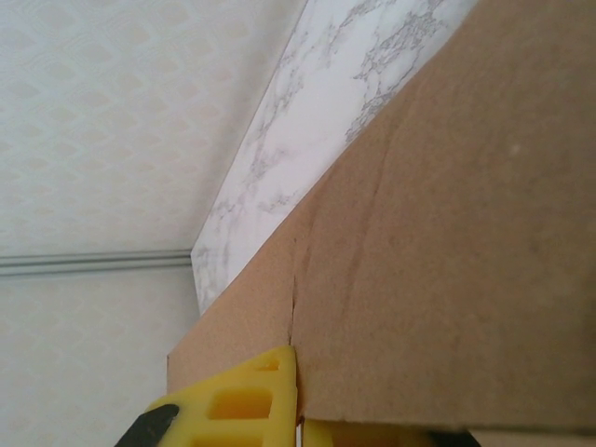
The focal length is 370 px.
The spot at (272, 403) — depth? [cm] Maybe 6.5 centimeters.
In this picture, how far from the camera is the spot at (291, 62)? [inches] 16.2 inches.
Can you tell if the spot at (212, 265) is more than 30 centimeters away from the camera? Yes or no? Yes.
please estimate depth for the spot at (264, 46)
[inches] About 17.8 inches from the camera.
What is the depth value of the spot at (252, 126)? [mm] I'd estimate 507 millimeters.
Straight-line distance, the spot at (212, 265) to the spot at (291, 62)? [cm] ~39.7 centimeters
